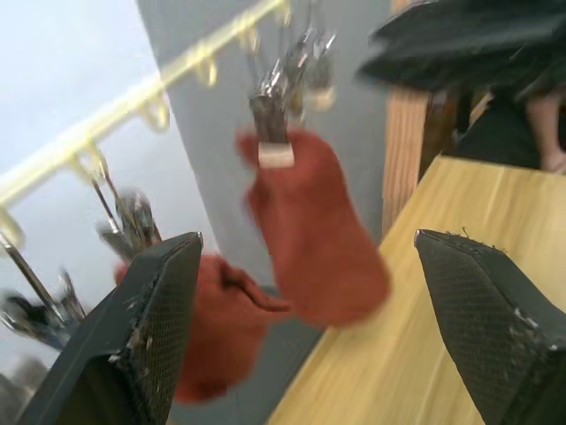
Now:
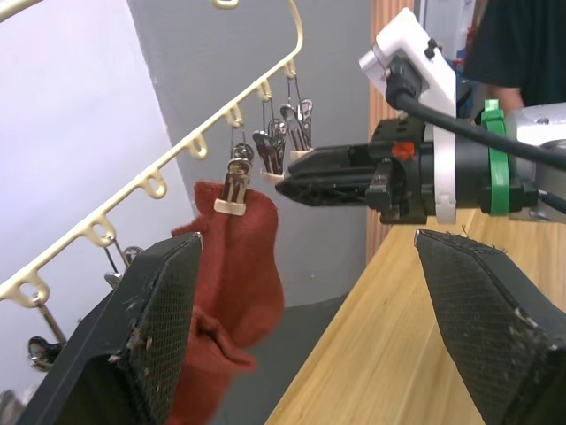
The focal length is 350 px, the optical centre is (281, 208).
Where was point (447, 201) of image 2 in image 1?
moved
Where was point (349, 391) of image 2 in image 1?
[371, 371]
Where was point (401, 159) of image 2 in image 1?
moved
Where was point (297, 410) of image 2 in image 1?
[314, 392]
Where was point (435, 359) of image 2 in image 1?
hidden
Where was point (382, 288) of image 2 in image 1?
[401, 262]
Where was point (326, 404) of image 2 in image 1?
[346, 385]
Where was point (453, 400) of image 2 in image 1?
hidden
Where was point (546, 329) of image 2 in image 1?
on the gripper
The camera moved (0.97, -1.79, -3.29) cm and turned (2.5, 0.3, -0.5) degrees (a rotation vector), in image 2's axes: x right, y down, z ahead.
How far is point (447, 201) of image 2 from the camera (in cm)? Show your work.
Match in image 1: it moved, so can't triangulate
Estimated depth ≈ 18.8 cm
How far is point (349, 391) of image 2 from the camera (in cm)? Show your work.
Match in image 1: (371, 371)
Lens distortion: small
Corrected for the turn = (371, 371) rotated by (-2.5, -0.3, 0.5) degrees = (369, 391)
Shift in x = 369 - 349 = 20 px
Pixels from centre = 369 - 281 = 88 px
Depth = (focal length × move right - pixels from centre × move ahead) / shift = (350 × 0.97 - 88 × (-3.29)) / 20 = (339.5 - (-289.52)) / 20 = 629.02 / 20 = 31.5 cm
